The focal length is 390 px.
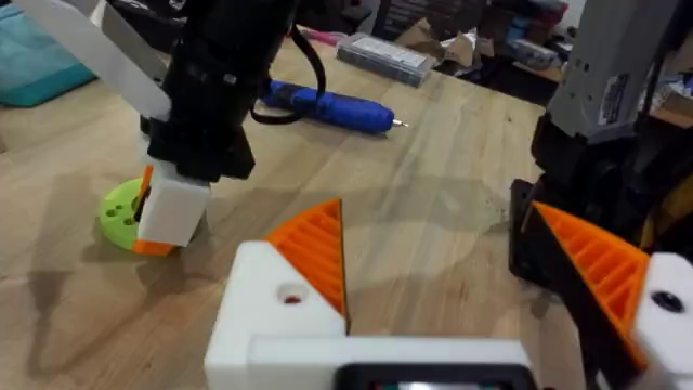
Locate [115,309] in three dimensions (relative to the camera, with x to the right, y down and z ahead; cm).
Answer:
(-17.1, 8.3, 29.6)

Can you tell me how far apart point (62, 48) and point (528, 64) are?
181.3cm

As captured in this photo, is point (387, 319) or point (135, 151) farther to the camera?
point (135, 151)

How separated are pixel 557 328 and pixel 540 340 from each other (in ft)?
0.092

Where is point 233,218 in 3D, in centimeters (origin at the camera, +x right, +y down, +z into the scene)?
(-11.1, 1.9, 39.9)

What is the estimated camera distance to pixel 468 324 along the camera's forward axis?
1.173 feet

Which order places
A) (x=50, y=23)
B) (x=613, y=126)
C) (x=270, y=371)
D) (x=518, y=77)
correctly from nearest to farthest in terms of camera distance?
(x=270, y=371), (x=50, y=23), (x=613, y=126), (x=518, y=77)

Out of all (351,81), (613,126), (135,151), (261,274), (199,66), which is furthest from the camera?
(351,81)

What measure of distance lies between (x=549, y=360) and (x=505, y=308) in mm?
56

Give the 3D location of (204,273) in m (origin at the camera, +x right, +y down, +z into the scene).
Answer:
(-0.120, 0.064, 0.339)

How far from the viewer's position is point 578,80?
14.18 inches

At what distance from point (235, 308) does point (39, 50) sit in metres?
0.545

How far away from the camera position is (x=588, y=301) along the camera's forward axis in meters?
0.121

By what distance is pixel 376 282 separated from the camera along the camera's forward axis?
37.3 centimetres

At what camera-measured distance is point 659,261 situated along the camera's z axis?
12.2 cm

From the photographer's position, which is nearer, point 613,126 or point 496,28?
point 613,126

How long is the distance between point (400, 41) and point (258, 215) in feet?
4.590

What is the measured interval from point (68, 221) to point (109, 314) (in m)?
0.114

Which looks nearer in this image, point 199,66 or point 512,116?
point 199,66

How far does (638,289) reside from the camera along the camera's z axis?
11.4 centimetres

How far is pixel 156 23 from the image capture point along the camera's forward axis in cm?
65.1

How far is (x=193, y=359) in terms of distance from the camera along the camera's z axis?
10.99 inches

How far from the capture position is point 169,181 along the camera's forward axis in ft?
0.844
